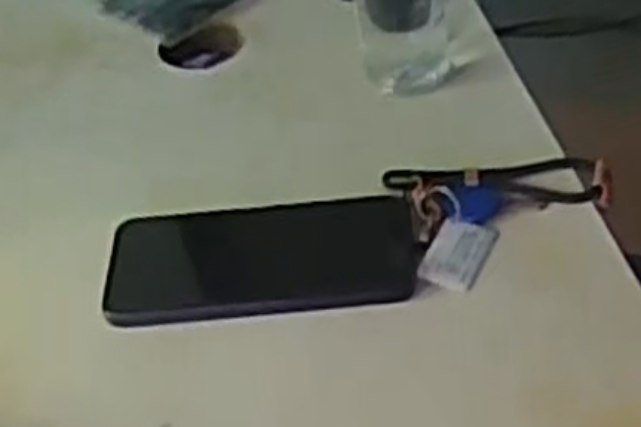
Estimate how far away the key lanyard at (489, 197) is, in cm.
63.3
